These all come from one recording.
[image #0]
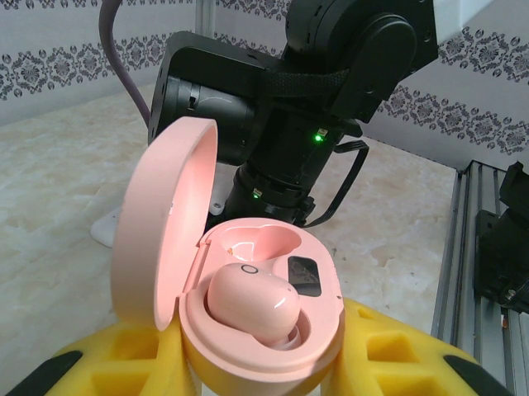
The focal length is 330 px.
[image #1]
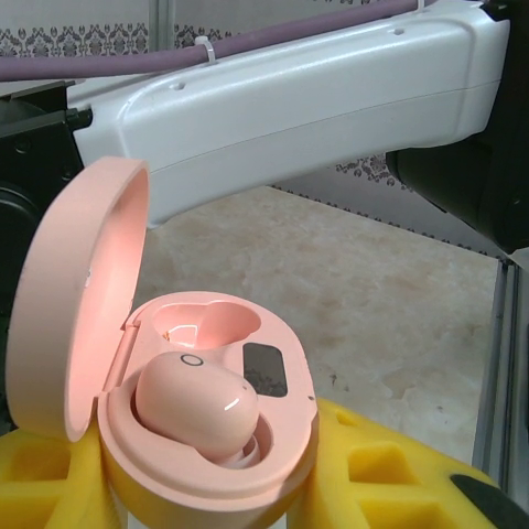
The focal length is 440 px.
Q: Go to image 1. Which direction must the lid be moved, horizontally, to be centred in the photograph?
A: right
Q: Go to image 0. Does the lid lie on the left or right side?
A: left
